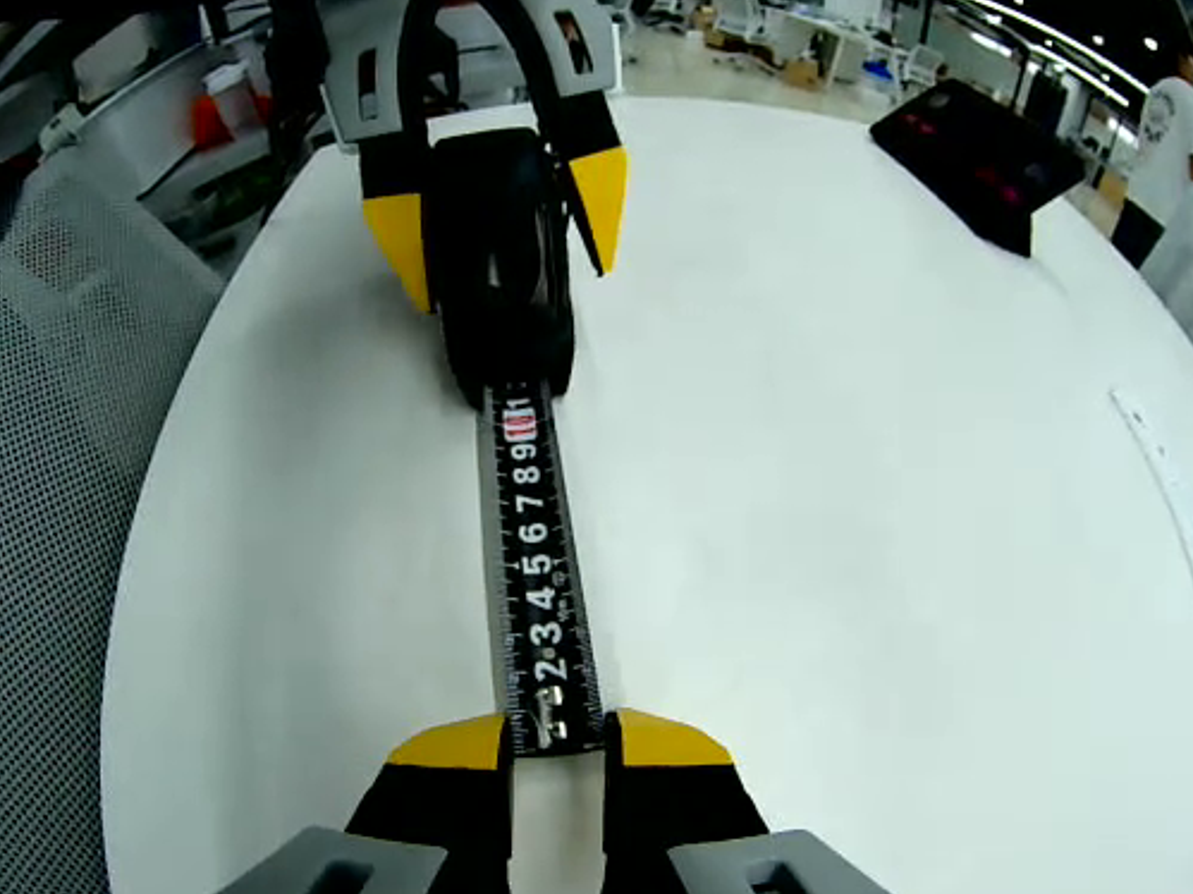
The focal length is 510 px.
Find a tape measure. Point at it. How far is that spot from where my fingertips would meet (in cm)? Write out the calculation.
Where the fingertips would meet: at (577, 692), depth ≈ 12.5 cm
Tape measure: at (551, 699), depth ≈ 11.6 cm
Forward = object depth - fingertip depth = 11.6 - 12.5 = -0.9 cm
Right of the fingertips ≈ -0.7 cm
Down from the fingertips ≈ -0.3 cm
Distance = √(forward² + right² + down²) = √((-0.9)² + (-0.7)² + (-0.3)²) = 1.2 cm
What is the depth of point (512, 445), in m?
0.16
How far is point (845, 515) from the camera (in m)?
0.15
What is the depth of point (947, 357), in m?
0.19
